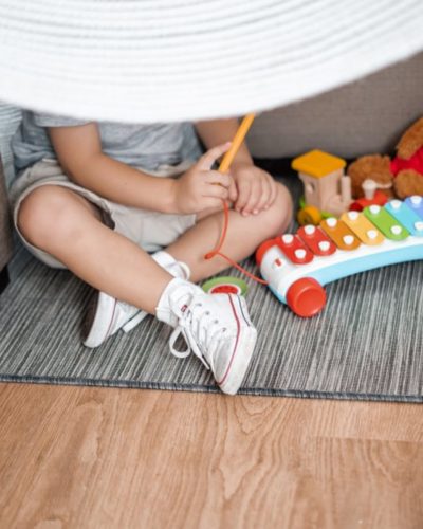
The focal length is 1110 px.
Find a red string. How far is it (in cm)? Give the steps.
Location: (225, 256)
Opposite edges: (222, 199), (261, 284)
Size in pixels = √((261 − 222)² + (284 − 199)²) = 94 px
Physical size ≈ 14.2 cm
Depth = focal length × physical size ÷ size in pixels = 1110 × 14.2 ÷ 94 = 167.7 cm
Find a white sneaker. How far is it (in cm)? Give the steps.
Location: (213, 331)
Opposite edges: (177, 279), (243, 377)
Size in pixels = √((243 − 177)² + (377 − 279)²) = 118 px
Physical size ≈ 15.8 cm
Depth = focal length × physical size ÷ size in pixels = 1110 × 15.8 ÷ 118 = 148.6 cm
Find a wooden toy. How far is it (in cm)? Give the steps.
Location: (323, 186)
Opposite edges: (320, 150), (324, 217)
Size in pixels = √((324 − 320)² + (217 − 150)²) = 67 px
Physical size ≈ 10.8 cm
Depth = focal length × physical size ÷ size in pixels = 1110 × 10.8 ÷ 67 = 178.9 cm
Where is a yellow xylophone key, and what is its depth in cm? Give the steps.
Location: (363, 227)
Opposite edges: (343, 213), (381, 242)
Size in pixels = √((381 − 343)² + (242 − 213)²) = 48 px
Physical size ≈ 7.2 cm
Depth = focal length × physical size ÷ size in pixels = 1110 × 7.2 ÷ 48 = 166.5 cm
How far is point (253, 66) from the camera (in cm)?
73.3
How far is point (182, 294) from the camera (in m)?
1.53
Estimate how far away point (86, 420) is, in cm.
146.7
